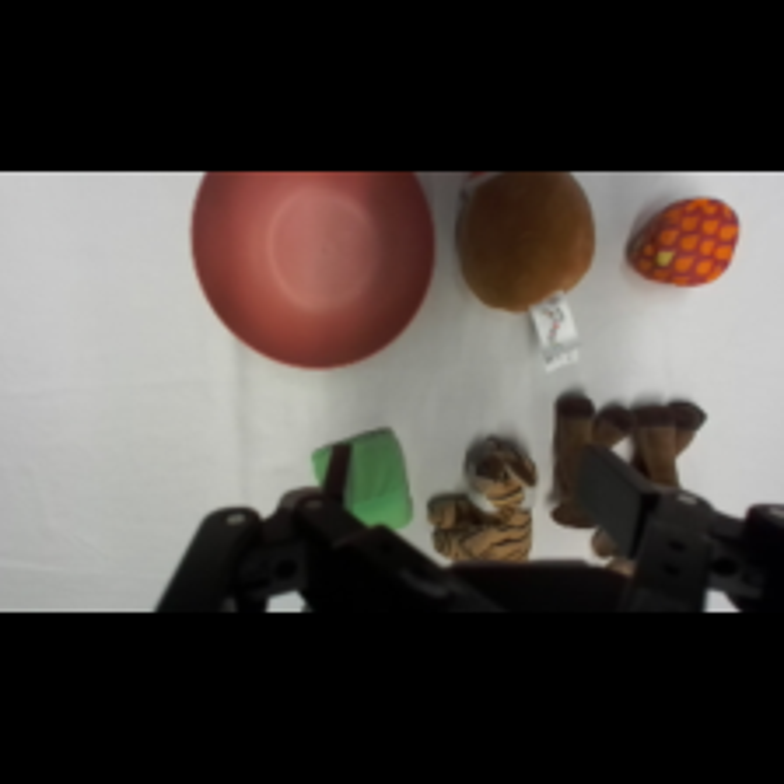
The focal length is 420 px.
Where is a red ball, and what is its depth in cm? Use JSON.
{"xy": [684, 243], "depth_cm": 30.7}
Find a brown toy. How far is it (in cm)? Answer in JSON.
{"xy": [526, 239], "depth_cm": 28.3}
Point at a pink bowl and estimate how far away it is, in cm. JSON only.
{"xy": [313, 264], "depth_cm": 36.1}
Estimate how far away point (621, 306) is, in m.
0.37
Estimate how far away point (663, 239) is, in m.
0.31
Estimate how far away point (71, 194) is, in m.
0.35
